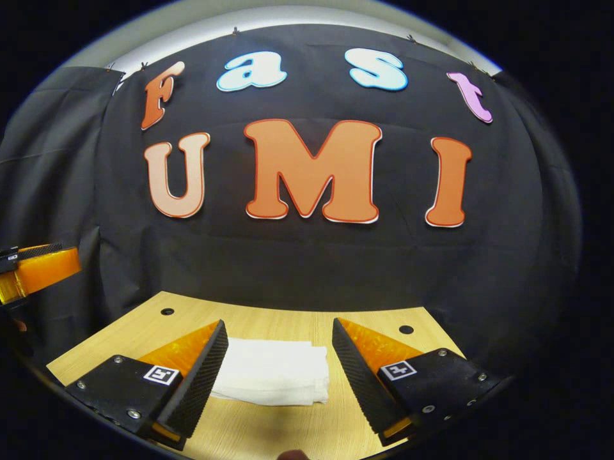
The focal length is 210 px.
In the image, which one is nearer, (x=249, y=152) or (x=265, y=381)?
(x=265, y=381)

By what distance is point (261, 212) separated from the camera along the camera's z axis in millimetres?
535

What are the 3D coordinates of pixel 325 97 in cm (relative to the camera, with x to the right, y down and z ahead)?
(7.0, -41.9, 45.9)

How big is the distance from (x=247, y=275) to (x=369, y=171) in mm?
501

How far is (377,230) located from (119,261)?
0.960 meters

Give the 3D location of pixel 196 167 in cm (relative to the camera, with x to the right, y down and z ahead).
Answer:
(-31.1, -21.0, 50.3)

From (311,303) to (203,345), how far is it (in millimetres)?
589

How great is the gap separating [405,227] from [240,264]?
513mm

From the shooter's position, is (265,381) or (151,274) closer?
(265,381)

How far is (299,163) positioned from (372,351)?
1.616ft

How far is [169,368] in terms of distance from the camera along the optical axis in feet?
0.202

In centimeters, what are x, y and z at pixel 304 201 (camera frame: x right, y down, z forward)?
(-0.5, -8.4, 52.8)

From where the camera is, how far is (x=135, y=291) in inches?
22.97

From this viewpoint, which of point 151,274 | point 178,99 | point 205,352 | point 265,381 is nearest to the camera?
point 205,352

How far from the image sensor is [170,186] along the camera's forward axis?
20.65 inches

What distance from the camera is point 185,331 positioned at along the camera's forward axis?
0.498 metres

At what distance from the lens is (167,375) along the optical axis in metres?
0.051

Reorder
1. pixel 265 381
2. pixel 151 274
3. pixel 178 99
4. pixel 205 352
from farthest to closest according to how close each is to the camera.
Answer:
pixel 151 274 > pixel 178 99 > pixel 265 381 > pixel 205 352

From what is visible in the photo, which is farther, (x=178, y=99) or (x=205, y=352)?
(x=178, y=99)

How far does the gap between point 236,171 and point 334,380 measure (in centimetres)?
66.3

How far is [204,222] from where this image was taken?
552 mm

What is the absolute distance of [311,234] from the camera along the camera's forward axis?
55.7cm

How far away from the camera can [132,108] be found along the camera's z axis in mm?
430
